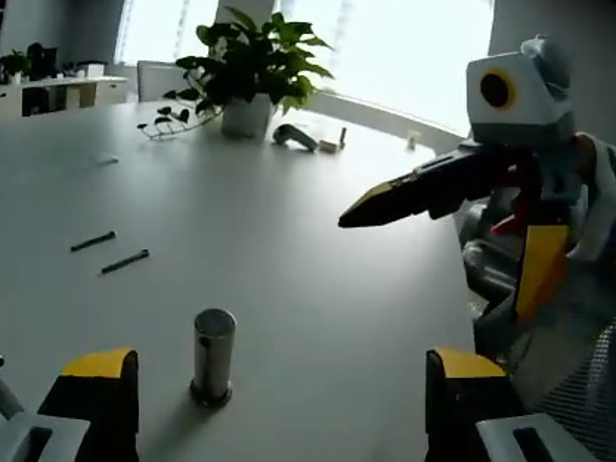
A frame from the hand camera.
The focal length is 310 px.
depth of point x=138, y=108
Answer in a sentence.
The camera is separated from point x=138, y=108 by 36.8 in.

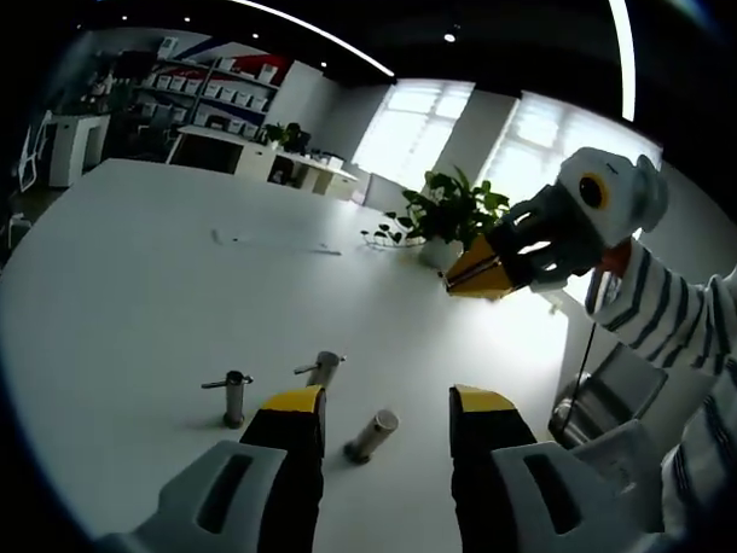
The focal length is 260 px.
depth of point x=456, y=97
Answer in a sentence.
The camera is separated from point x=456, y=97 by 107.8 in.

